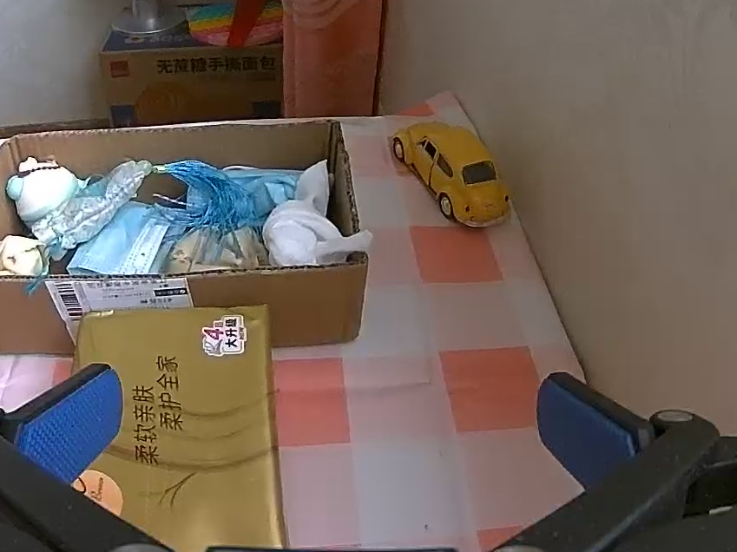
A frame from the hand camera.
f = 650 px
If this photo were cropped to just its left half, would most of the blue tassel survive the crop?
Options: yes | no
yes
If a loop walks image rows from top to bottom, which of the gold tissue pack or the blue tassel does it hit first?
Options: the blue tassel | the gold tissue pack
the blue tassel
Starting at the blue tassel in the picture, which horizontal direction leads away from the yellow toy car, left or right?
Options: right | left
left
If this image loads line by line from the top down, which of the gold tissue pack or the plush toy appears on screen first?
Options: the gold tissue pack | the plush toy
the plush toy
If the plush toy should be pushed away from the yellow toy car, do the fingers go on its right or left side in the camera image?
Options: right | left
right
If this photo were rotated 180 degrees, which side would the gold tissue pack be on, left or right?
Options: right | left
right
